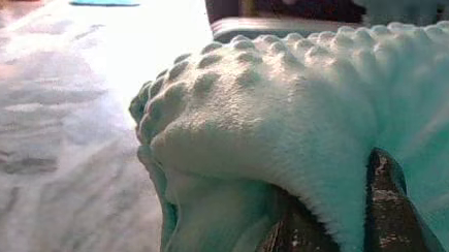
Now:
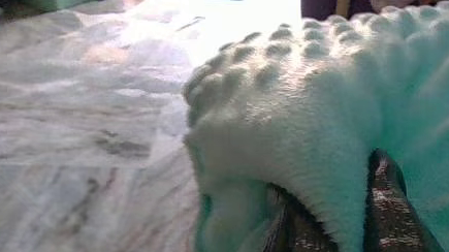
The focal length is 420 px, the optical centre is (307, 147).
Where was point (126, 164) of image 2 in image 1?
[30, 182]
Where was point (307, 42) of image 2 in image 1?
moved
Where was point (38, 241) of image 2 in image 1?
out of view
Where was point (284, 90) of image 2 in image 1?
moved
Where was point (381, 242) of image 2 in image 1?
on the gripper
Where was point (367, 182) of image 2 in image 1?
on the gripper
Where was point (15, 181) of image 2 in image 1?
out of view
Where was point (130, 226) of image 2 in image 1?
[44, 245]
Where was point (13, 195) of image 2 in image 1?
out of view
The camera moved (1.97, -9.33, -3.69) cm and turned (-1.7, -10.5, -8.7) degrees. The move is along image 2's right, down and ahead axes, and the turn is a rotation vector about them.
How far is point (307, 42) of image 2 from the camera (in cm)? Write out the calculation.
Match in image 1: it moved, so can't triangulate
Depth: about 14.1 cm
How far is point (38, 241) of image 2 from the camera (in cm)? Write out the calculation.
Match in image 1: out of view, so can't triangulate
Depth: about 103.8 cm
